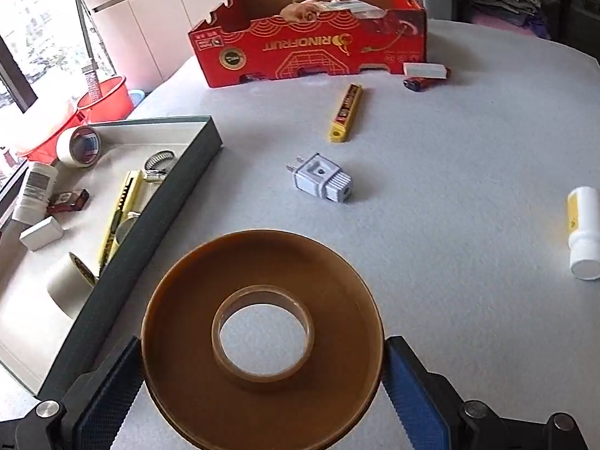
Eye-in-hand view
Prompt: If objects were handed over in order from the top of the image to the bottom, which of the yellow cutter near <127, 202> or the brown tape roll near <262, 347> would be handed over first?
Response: the yellow cutter

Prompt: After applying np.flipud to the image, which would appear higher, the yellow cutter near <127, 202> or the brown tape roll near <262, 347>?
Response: the brown tape roll

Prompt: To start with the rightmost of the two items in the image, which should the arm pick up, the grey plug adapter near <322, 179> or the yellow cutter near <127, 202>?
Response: the grey plug adapter

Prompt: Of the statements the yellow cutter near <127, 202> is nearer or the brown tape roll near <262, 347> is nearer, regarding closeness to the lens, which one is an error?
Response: the yellow cutter is nearer

